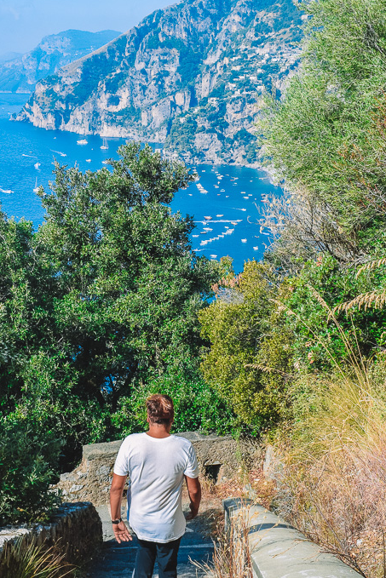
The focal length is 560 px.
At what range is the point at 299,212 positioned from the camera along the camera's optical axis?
428 inches

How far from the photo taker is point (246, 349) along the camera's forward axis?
386 inches

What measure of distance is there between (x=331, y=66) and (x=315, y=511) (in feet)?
38.2

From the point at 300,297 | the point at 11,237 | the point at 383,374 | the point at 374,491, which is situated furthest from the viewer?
the point at 11,237

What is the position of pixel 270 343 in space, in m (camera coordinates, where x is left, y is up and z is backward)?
(-1.21, -0.85, -8.87)

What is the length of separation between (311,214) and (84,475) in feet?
20.0

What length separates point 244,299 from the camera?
10184 mm

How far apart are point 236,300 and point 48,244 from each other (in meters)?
9.12

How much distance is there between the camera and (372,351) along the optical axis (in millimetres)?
6173

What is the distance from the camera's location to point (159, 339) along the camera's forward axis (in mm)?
14788

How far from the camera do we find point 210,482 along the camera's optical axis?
9.62 meters

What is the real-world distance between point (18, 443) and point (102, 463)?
5021 millimetres

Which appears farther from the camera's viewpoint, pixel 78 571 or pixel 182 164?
pixel 182 164

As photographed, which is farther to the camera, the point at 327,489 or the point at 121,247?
the point at 121,247

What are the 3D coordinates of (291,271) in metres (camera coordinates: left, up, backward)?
(-1.86, 0.34, -10.66)

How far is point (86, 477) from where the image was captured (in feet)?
32.3

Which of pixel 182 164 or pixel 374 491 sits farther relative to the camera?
pixel 182 164

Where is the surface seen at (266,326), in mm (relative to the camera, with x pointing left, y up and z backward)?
(-1269, -648, -9832)

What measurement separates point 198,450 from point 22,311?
6334 mm

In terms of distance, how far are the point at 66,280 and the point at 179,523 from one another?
13407mm

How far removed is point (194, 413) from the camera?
1143cm

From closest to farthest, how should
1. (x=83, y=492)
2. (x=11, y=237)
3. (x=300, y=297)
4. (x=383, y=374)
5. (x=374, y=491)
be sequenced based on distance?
(x=374, y=491), (x=383, y=374), (x=300, y=297), (x=83, y=492), (x=11, y=237)

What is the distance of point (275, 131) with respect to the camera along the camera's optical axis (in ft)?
43.3
